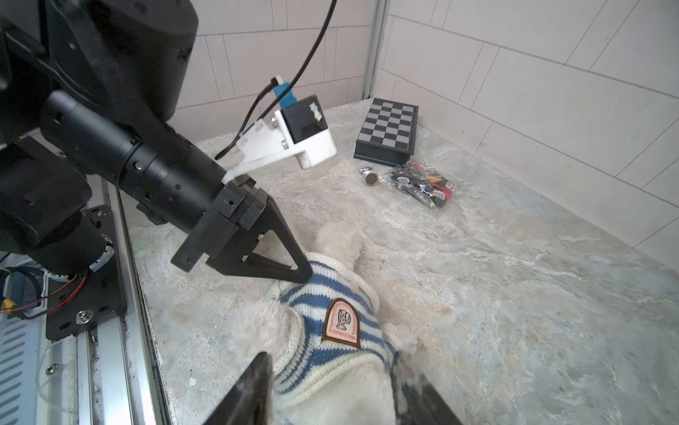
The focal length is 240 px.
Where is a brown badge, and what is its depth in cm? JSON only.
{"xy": [343, 323], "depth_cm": 19.4}
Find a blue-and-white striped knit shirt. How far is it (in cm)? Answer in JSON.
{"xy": [321, 359], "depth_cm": 17.6}
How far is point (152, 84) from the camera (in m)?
0.13
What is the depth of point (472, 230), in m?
0.42
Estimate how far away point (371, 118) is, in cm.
59.3
